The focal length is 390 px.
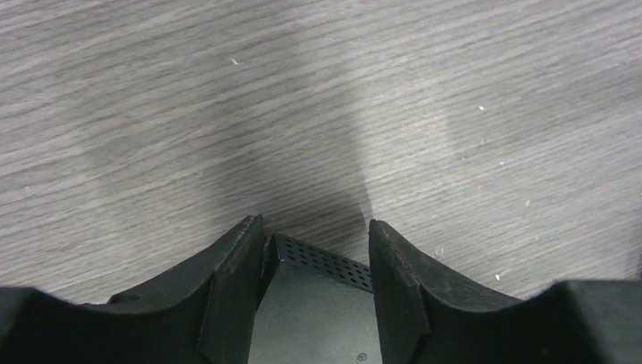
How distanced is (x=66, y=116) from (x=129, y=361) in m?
0.108

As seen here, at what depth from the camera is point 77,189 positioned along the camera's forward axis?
0.445 feet

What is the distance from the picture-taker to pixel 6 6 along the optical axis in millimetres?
119

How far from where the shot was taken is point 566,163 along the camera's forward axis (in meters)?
0.166

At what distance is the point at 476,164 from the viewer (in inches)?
6.26

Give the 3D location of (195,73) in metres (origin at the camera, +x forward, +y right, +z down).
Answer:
(0.133, -0.043, -0.037)

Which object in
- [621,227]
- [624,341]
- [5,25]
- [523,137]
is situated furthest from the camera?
[621,227]

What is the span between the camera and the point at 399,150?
152 mm

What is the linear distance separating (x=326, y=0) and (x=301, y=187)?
0.221ft

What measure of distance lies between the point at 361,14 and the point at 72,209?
123 mm

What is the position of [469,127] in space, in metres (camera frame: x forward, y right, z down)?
(0.154, 0.059, -0.022)

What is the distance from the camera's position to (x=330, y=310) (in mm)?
142

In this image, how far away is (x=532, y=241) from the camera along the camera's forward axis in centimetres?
17.4

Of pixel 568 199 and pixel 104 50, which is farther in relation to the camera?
pixel 568 199

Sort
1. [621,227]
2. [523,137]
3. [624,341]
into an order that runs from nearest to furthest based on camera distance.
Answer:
[624,341], [523,137], [621,227]

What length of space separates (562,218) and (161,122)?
0.566 feet

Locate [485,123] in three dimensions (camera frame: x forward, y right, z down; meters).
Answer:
(0.155, 0.066, -0.023)

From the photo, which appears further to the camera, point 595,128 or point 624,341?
point 595,128

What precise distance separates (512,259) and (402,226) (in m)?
0.057

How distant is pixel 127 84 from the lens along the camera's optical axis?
0.426ft

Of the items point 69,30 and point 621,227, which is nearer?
point 69,30

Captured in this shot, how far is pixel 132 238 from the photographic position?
143 millimetres

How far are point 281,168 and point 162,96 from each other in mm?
48
